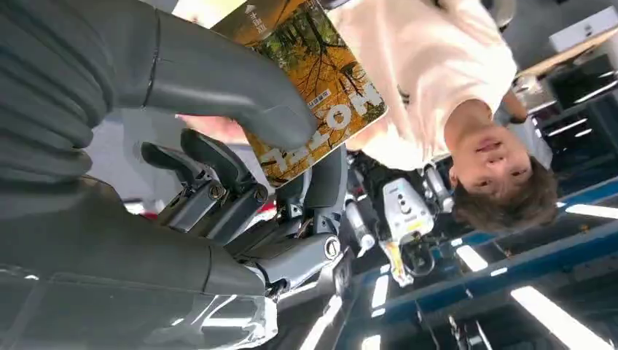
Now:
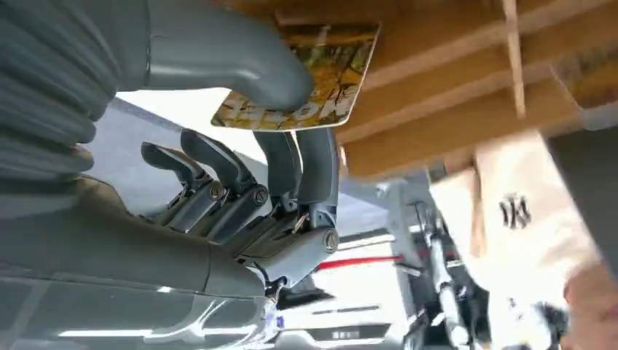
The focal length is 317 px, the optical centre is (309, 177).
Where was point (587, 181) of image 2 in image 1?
out of view
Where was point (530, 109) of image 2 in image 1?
out of view
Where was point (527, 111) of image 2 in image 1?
out of view
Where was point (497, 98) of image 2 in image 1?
out of view
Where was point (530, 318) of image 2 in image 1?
[417, 209]
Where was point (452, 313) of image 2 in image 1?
[358, 225]
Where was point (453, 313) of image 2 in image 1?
[359, 224]
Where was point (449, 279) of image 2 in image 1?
[351, 196]
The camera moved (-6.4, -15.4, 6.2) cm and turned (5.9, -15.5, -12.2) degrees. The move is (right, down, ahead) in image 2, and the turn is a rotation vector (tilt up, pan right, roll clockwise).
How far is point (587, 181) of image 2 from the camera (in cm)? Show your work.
Match in image 1: out of view, so can't triangulate
Depth ≈ 16.7 cm
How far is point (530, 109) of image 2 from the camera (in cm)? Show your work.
Match in image 1: out of view, so can't triangulate
Depth ≈ 16.0 cm
